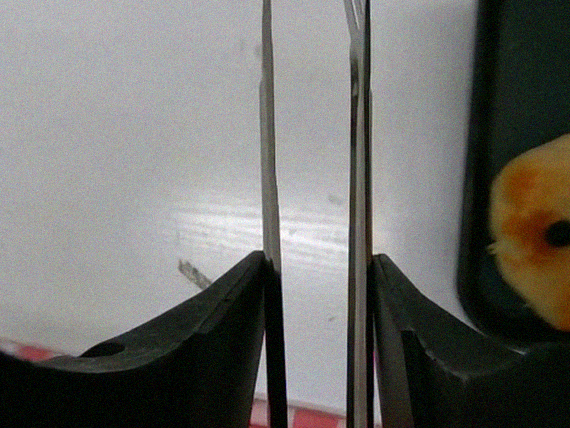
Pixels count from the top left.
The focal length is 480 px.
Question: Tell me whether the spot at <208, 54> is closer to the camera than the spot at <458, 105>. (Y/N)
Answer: N

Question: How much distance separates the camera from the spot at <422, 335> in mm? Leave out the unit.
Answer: 81

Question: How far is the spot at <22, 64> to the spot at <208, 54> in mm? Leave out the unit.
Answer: 164

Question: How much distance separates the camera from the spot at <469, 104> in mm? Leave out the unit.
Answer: 287

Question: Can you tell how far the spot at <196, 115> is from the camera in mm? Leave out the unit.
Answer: 351

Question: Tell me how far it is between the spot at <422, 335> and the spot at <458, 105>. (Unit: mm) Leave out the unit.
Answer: 244

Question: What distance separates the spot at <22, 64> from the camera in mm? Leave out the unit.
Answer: 401

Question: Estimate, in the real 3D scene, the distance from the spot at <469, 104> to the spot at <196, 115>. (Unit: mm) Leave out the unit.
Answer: 189

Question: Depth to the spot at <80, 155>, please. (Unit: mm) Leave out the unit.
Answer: 382

